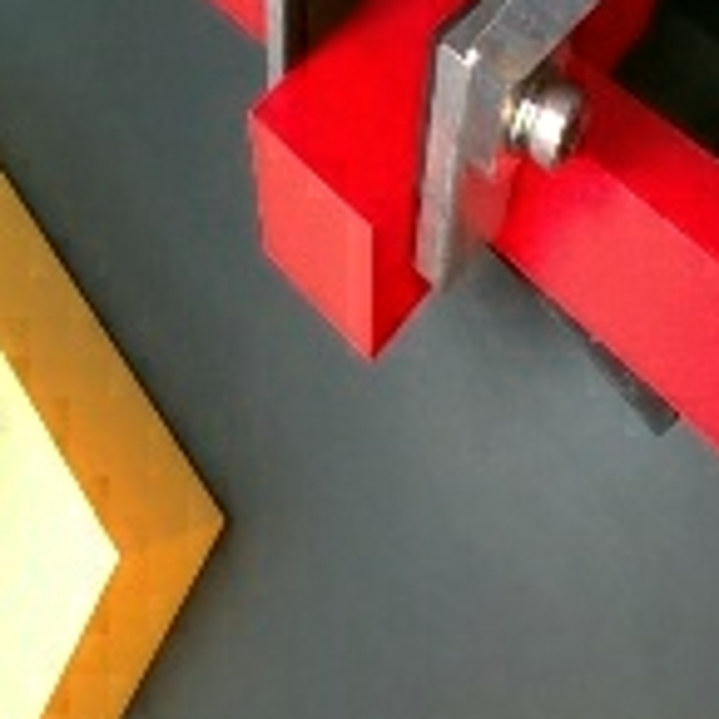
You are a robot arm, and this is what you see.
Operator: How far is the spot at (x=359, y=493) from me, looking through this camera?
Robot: It's 24 cm away.
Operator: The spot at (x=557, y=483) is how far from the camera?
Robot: Around 22 cm.
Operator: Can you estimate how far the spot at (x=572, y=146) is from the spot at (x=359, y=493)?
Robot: It's about 13 cm.
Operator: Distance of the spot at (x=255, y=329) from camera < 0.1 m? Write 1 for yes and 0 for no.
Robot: 0
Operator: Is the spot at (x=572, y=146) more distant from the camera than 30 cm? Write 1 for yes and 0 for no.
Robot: 0
